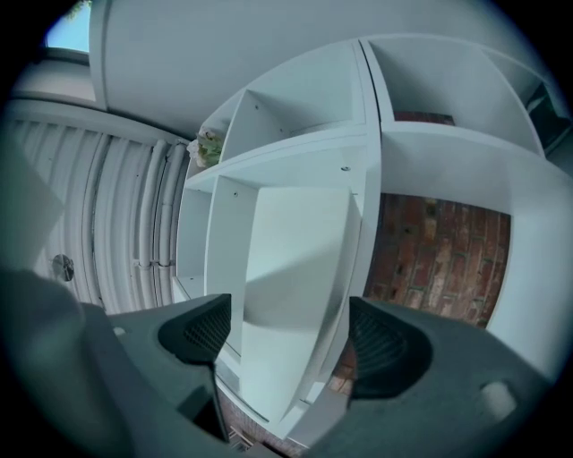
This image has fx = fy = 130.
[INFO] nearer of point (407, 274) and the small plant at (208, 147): point (407, 274)
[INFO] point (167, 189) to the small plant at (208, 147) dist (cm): 81.4
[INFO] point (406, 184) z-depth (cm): 22.9
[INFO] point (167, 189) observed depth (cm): 88.6
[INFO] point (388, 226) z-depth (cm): 36.5
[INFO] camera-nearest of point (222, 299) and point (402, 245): point (222, 299)
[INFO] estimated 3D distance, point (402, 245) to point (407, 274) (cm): 9.1
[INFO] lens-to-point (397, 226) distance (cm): 34.9
